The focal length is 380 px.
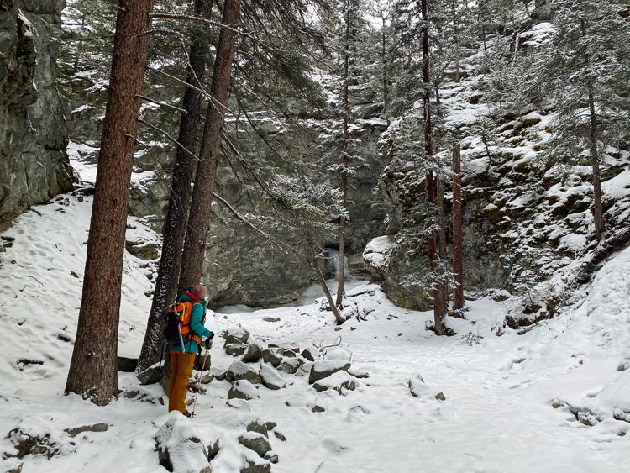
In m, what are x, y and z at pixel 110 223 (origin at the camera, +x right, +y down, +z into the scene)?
(-2.60, -0.17, 4.82)

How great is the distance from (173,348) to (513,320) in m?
10.7

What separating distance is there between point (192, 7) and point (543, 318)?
39.6 ft

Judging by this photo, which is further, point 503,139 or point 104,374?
point 503,139

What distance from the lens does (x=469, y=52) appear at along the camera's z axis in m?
28.0

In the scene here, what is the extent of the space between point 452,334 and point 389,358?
474 centimetres

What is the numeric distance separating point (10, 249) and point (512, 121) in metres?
19.5

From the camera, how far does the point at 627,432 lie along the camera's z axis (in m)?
4.61

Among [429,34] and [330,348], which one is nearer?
[330,348]

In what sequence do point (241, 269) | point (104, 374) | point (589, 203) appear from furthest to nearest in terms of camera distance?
point (241, 269)
point (589, 203)
point (104, 374)

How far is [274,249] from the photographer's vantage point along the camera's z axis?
7.88 meters

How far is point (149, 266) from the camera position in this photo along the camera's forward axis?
45.1 feet

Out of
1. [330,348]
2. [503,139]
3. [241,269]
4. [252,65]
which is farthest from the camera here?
[241,269]

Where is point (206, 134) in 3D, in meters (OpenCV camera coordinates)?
(-1.93, -1.82, 6.74)

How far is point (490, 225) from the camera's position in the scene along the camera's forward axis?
619 inches

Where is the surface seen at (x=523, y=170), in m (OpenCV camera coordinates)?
(8.50, -2.70, 15.47)

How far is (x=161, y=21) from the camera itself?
841cm

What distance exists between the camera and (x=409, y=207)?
18594 millimetres

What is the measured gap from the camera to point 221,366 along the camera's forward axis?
7652 millimetres

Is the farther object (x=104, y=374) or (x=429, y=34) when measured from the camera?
(x=429, y=34)

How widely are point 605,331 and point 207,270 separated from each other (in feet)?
63.0

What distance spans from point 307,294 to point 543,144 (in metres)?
17.8

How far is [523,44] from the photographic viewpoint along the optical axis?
73.3 ft
